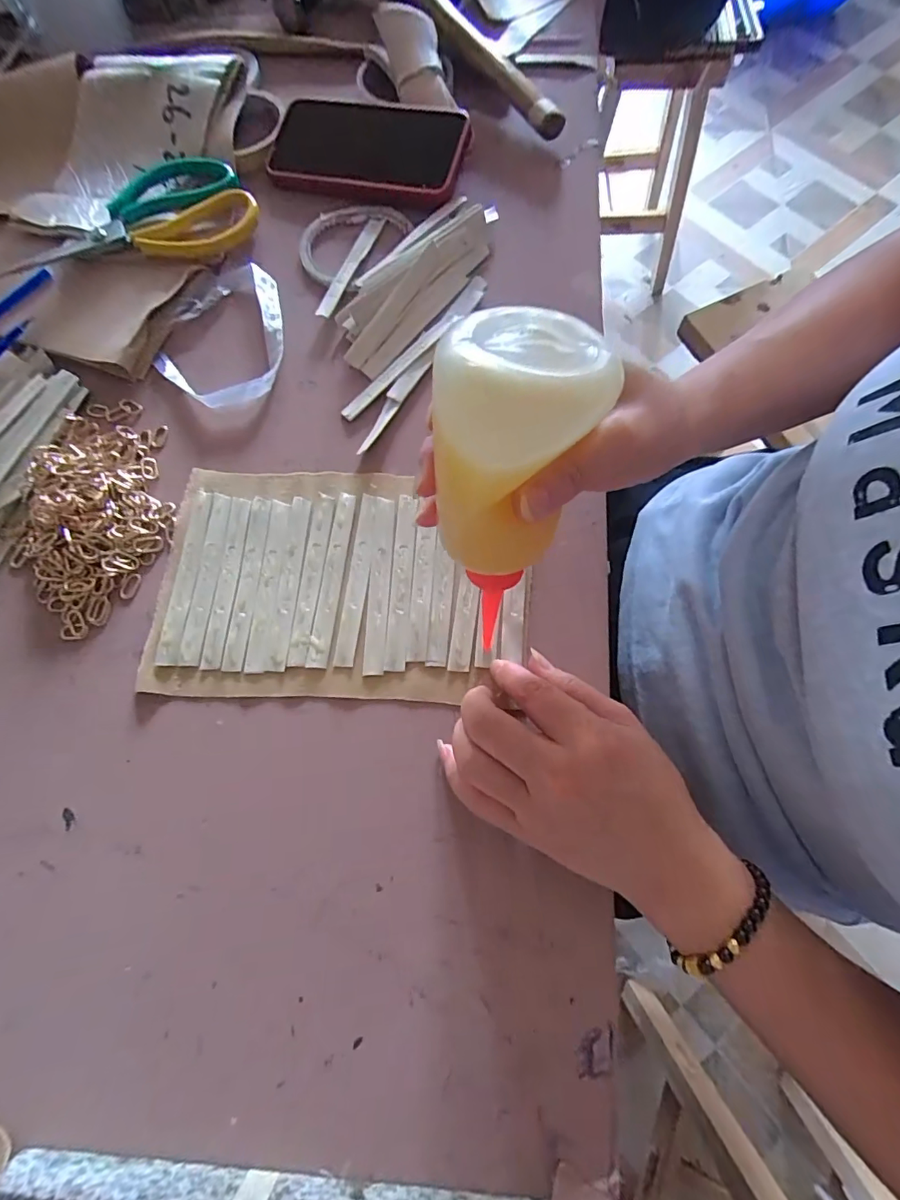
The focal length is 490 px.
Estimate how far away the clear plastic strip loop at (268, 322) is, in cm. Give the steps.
Edge pixels: (275, 281), (184, 394)
Physical size ≈ 10.9 cm
Size in pixels = √((275 − 184)² + (394 − 281)²) = 145 px
Depth = focal length × physical size / size in pixels = 490 × 10.9 / 145 = 36.8 cm
